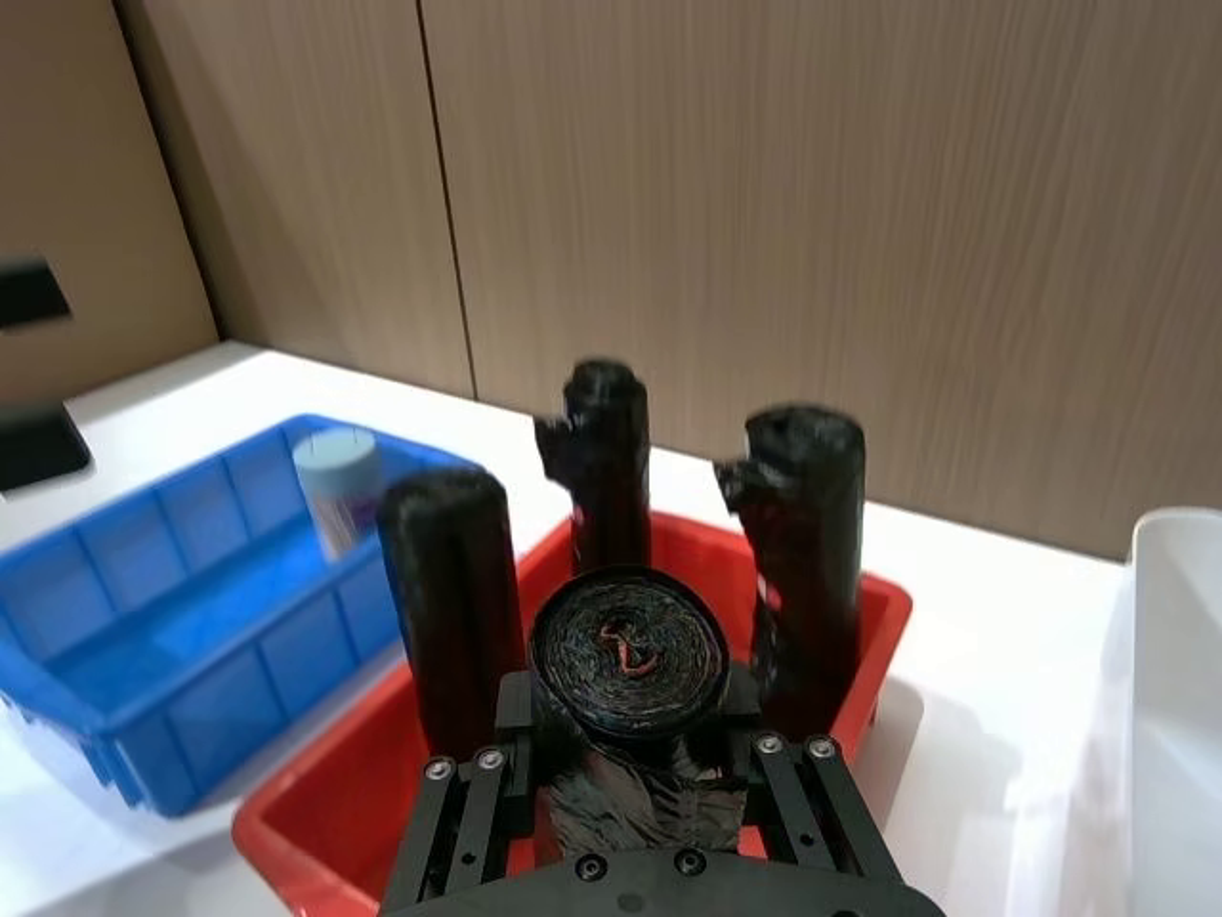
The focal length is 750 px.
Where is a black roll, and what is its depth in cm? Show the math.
Pixel: (629, 734)
Edges: (535, 716), (720, 704)
Size in pixels = √((720 − 535)² + (716 − 704)²) = 185 px
Actual size ≈ 3.4 cm
Depth = focal length × actual size / size in pixels = 750 × 3.4 / 185 = 13.8 cm
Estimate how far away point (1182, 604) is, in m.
0.323
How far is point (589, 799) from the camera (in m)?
0.140
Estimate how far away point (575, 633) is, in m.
0.144
